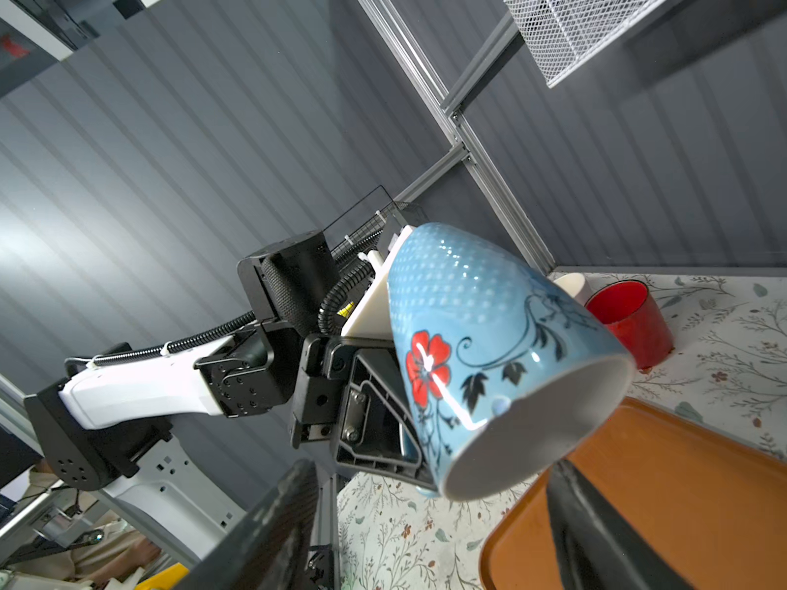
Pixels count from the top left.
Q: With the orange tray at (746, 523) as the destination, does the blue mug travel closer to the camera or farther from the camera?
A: Farther
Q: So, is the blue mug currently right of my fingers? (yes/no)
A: Yes
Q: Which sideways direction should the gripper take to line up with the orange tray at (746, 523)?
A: Right
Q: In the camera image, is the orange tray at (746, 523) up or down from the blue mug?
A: Down
